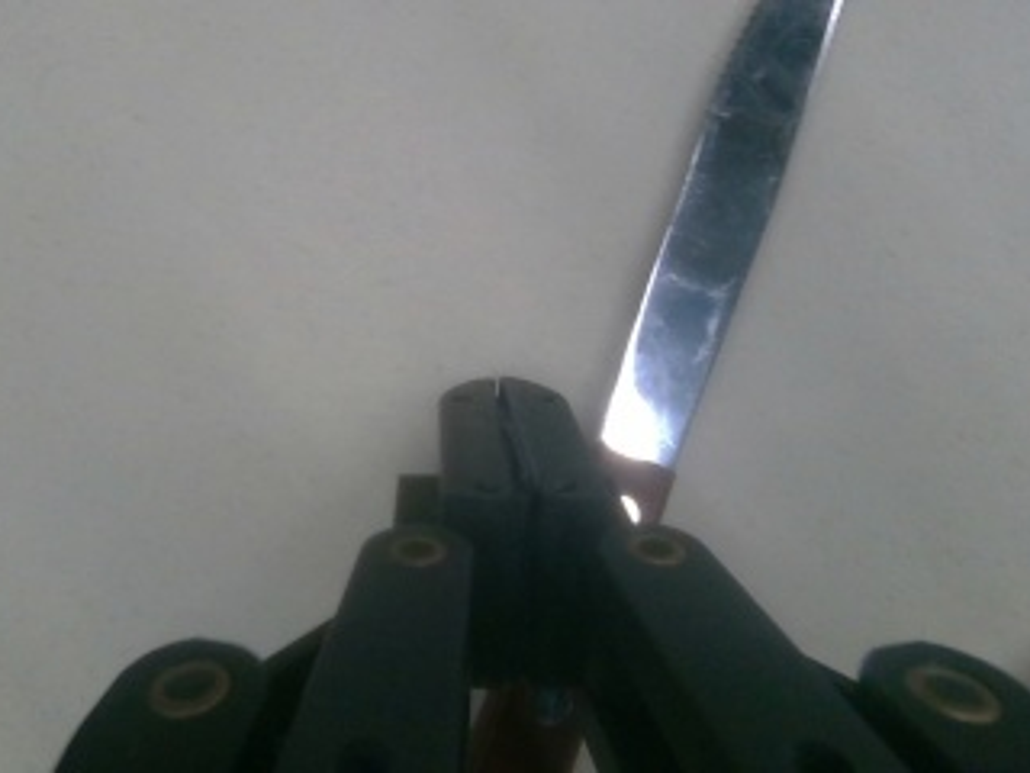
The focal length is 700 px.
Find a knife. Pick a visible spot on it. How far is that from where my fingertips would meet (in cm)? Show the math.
Where the fingertips would meet: pixel (488, 427), depth ≈ 11.2 cm
Knife: pixel (716, 243), depth ≈ 12.3 cm
Forward = object depth - fingertip depth = 12.3 - 11.2 = 1.1 cm
Right of the fingertips ≈ 4.1 cm
Down from the fingertips ≈ -3.2 cm
Distance = √(forward² + right² + down²) = √(1.1² + 4.1² + (-3.2)²) = 5.3 cm
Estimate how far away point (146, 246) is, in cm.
12.5
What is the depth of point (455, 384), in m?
0.121
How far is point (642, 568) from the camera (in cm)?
6.9
